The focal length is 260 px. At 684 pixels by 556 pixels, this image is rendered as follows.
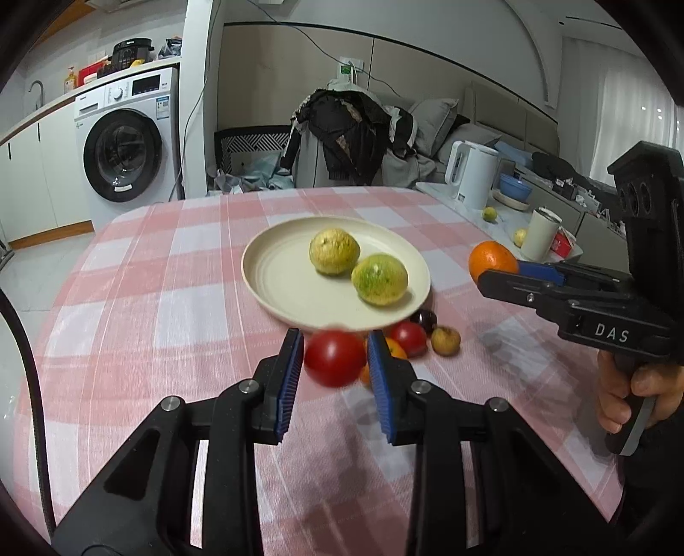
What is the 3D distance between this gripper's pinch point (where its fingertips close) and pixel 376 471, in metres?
0.10

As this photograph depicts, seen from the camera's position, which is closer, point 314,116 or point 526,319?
point 526,319

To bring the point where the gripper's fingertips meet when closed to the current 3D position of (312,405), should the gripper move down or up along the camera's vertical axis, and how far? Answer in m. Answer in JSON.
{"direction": "down", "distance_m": 0.064}

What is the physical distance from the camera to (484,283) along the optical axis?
153 millimetres

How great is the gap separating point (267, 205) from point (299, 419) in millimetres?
365

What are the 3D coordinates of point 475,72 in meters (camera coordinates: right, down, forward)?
(1.307, -1.837, 1.684)

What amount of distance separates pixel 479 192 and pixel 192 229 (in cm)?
86.4

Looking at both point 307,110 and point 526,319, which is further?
point 307,110

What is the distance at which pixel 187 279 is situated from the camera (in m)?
0.27

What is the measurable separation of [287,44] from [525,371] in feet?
6.69

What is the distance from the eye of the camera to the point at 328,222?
355 mm

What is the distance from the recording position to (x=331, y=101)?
3.301ft

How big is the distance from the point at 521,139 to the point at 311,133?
8.090ft

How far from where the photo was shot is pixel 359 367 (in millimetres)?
117

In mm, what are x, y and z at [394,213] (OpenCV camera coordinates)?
(104, -98, 456)

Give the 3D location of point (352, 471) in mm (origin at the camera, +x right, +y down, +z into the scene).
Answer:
(11, 131, 132)

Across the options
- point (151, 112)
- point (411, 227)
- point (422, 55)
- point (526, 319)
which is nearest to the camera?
point (526, 319)

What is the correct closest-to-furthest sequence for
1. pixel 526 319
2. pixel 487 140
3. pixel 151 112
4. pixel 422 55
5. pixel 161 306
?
pixel 161 306, pixel 526 319, pixel 151 112, pixel 487 140, pixel 422 55

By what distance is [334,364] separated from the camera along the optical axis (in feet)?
0.37

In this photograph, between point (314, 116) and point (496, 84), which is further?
point (496, 84)

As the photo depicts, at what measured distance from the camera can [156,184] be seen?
1.09m

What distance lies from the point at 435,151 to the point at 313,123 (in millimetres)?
828

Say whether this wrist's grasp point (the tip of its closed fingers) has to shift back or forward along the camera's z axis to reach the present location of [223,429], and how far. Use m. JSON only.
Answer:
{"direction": "back", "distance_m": 0.074}

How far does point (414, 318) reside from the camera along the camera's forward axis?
0.23 m

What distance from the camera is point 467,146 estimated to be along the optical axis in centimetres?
74.3

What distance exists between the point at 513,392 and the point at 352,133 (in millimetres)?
1049

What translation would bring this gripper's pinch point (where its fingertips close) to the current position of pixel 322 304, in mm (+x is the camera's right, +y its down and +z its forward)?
(-13, 0, 123)
